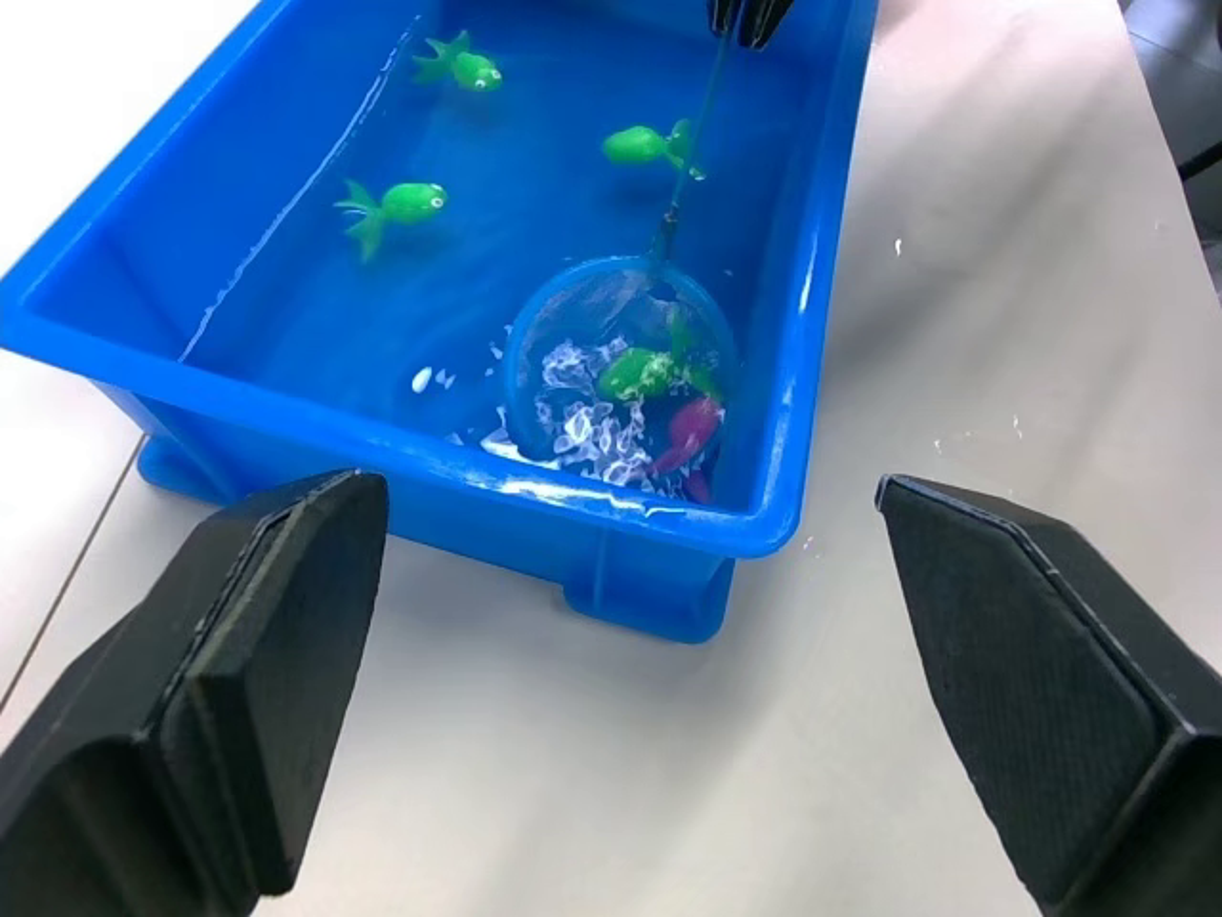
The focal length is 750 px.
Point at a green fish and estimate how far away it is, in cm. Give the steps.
Pixel: (472, 71)
Endpoints: (417, 61), (491, 61)
Size in pixels = 491 - 417 = 74 px
Real size ≈ 3.0 cm
Depth = focal length * real size / size in pixels = 750 * 3.0 / 74 = 30.4 cm
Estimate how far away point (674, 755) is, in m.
0.210
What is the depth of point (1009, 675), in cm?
7.3
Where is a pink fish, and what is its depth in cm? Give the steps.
Pixel: (697, 419)
Endpoints: (654, 472), (713, 402)
Size in pixels = sqrt((713 - 654)^2 + (472 - 402)^2) = 92 px
Real size ≈ 2.9 cm
Depth = focal length * real size / size in pixels = 750 * 2.9 / 92 = 23.6 cm
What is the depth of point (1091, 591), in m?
0.068
